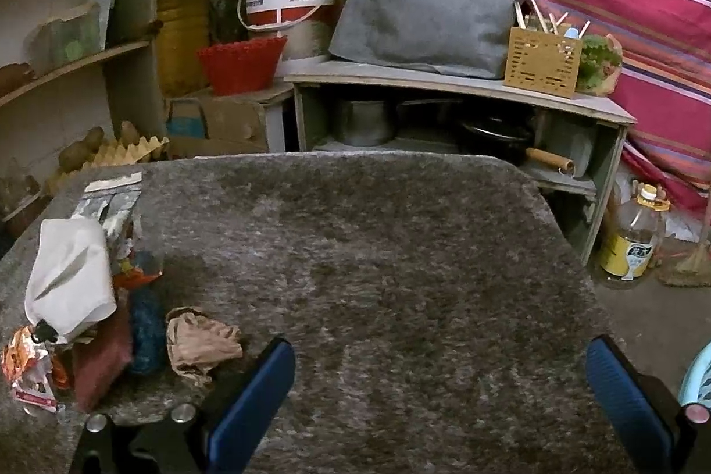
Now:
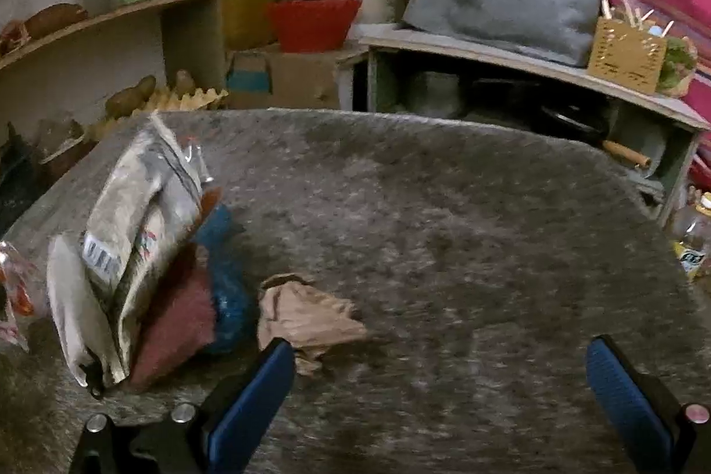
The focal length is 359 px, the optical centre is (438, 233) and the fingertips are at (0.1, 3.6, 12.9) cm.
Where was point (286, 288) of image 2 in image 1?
[182, 318]
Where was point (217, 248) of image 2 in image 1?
[140, 289]
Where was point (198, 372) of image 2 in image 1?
[130, 391]
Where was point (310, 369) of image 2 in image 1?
[202, 382]
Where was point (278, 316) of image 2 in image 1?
[176, 341]
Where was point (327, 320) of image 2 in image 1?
[209, 342]
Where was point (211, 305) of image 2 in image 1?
[130, 335]
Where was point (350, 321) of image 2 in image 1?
[231, 343]
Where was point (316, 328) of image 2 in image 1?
[201, 349]
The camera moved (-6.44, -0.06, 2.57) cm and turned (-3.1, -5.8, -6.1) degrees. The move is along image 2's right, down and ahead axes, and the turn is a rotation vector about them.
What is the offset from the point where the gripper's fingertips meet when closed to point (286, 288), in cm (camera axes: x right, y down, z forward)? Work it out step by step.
In image 1: (182, 318)
Lens distortion: too large to triangulate
Depth ≈ 15.5 cm
Right of the camera ≈ -7.1 cm
Down from the camera ≈ 2.5 cm
Offset = (right, down, depth) - fingertips = (-7.1, 2.5, 15.5) - (0.1, 3.6, 12.9) = (-7.2, -1.1, 2.6) cm
Would the fingertips close on that exact spot? no
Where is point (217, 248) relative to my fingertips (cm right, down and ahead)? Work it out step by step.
In image 1: (140, 289)
Lens distortion: too large to triangulate
Depth ≈ 18.7 cm
Right of the camera ≈ -13.4 cm
Down from the camera ≈ 0.9 cm
Offset = (right, down, depth) - fingertips = (-13.4, 0.9, 18.7) - (0.1, 3.6, 12.9) = (-13.5, -2.7, 5.8) cm
Would the fingertips close on that exact spot? no
